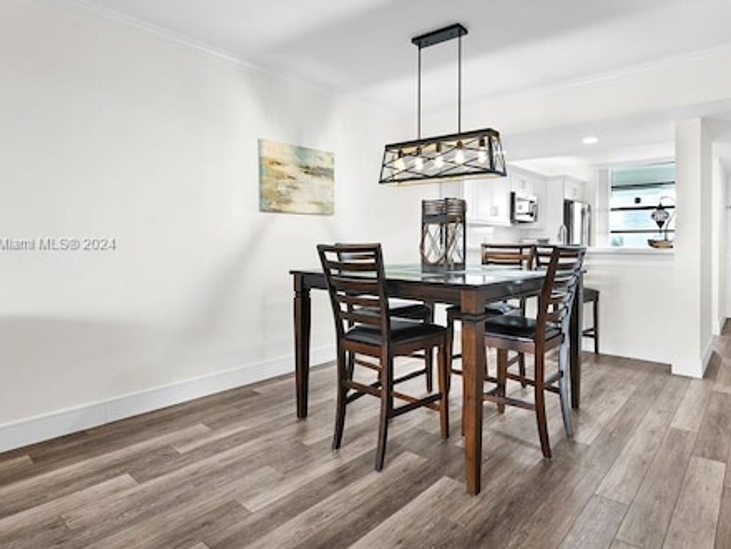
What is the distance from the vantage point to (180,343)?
330 centimetres

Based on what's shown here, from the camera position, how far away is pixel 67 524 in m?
2.01

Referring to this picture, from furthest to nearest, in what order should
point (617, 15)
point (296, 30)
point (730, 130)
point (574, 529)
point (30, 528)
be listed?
point (730, 130), point (296, 30), point (617, 15), point (30, 528), point (574, 529)

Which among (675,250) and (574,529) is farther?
(675,250)

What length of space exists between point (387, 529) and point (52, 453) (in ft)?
6.06

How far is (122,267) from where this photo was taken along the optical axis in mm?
3031

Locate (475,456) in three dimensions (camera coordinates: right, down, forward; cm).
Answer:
(48, 77, 198)

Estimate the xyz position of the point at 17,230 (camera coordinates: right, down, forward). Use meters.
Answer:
(-1.76, -0.24, 2.67)

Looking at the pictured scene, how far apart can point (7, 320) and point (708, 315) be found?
5069 mm

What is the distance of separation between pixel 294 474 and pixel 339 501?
1.07 ft

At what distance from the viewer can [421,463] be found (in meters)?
2.29

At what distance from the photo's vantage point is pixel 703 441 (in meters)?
2.31

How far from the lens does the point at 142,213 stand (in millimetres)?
3089

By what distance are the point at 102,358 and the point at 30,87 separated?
4.97 feet

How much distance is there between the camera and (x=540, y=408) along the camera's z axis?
2224 mm

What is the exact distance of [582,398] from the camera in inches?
119

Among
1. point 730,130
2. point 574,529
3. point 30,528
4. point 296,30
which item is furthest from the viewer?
point 730,130

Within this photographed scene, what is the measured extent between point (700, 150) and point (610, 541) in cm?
305

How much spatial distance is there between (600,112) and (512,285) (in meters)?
2.12

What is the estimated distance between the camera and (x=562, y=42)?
2836 millimetres

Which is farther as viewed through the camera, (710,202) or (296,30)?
(710,202)

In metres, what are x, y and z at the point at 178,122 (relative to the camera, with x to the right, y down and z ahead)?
(-1.20, -1.01, 3.20)

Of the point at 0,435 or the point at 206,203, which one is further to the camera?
the point at 206,203
